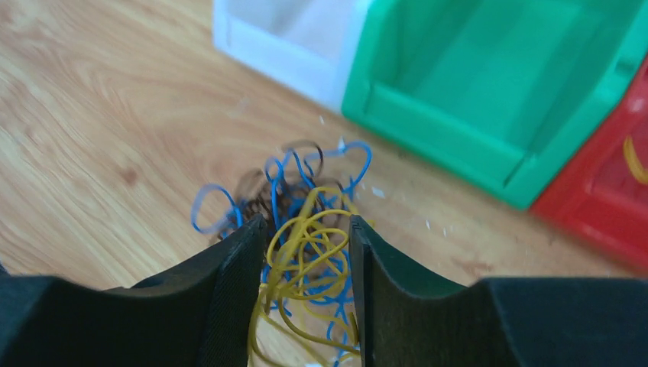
Find the depth of pixel [221, 21]. [inches] Answer in a sentence.
Along the camera's viewing axis, pixel [221, 21] is 9.3 in out.

Is distance camera to pixel [314, 239] smaller than 4.3 in? Return a boolean.
False

From pixel [314, 239], how far is pixel [131, 280] in inches? Answer in a sentence.
distance from pixel [314, 239] to pixel [131, 280] is roughly 5.5 in

By how much does the camera's distance to pixel [182, 217] exceed its distance to pixel [350, 58] in inches? Answer in a sentence.
Relative to the camera, pixel [182, 217] is deeper than pixel [350, 58] by 2.0 in.

How far is pixel [221, 21] located from pixel [182, 217] in inches? Answer in a sentence.
The distance separating pixel [221, 21] and pixel [182, 217] is roughly 5.8 in.

Depth check: is pixel [131, 280] in front of pixel [64, 173] from the camera's point of view? Return a boolean.
True

